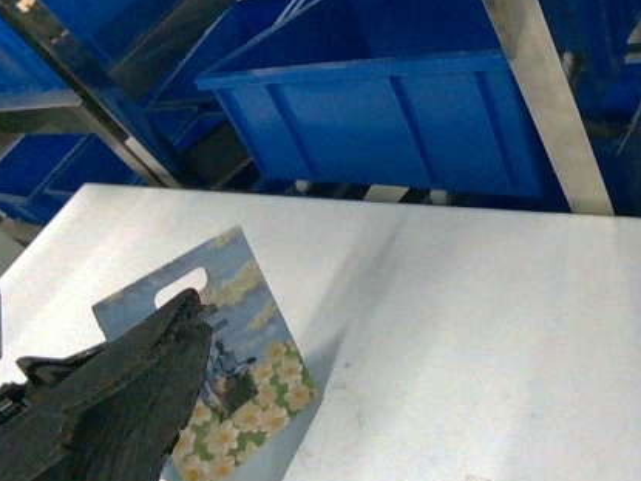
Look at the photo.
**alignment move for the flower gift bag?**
12 cm to the left; 30 cm down

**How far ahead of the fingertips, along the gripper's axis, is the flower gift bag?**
~24 cm

